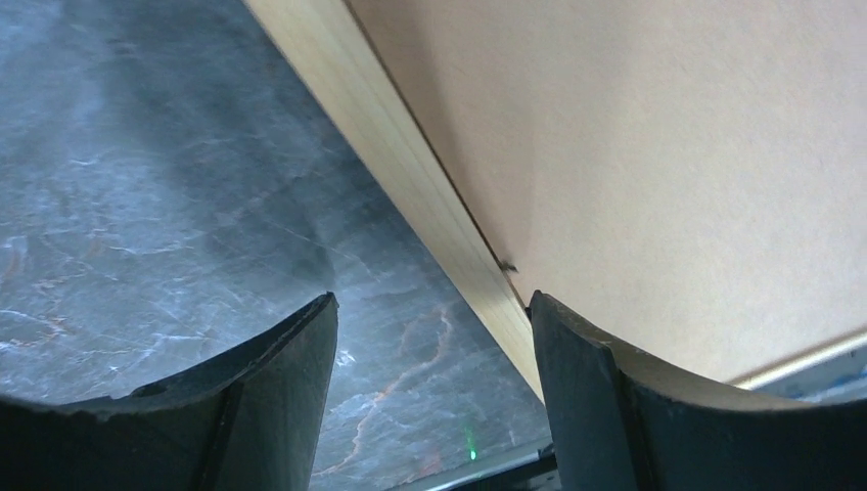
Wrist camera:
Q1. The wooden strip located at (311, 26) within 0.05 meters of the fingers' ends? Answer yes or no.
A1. No

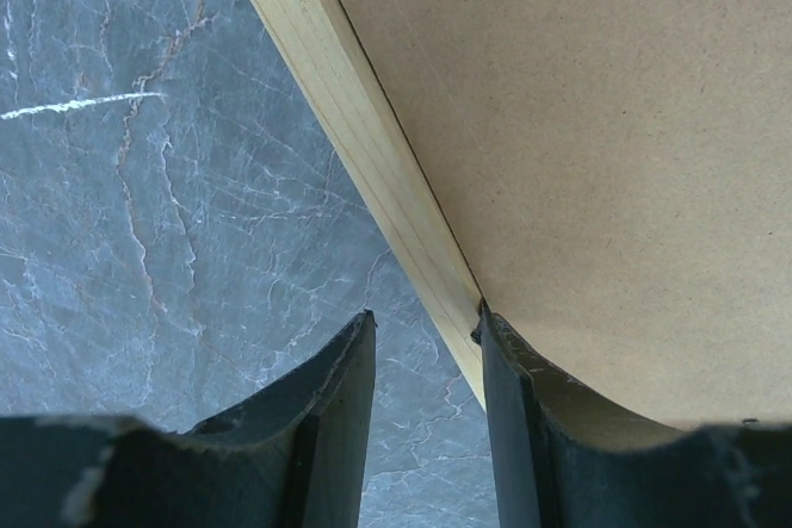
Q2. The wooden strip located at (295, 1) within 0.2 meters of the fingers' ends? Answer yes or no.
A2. Yes

